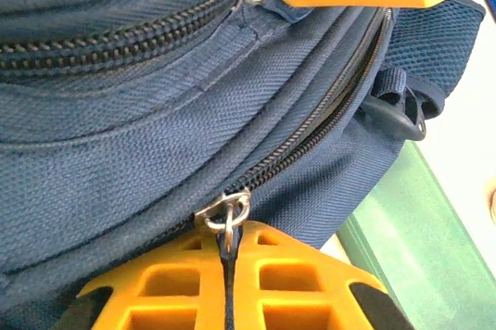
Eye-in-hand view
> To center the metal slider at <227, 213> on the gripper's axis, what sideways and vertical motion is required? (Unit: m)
left 0.001; up 0.013
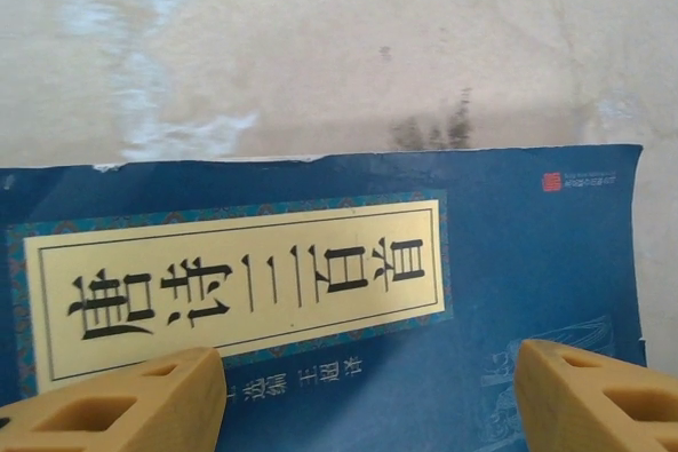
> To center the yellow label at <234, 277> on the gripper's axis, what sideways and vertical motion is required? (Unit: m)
left 0.030; up 0.013
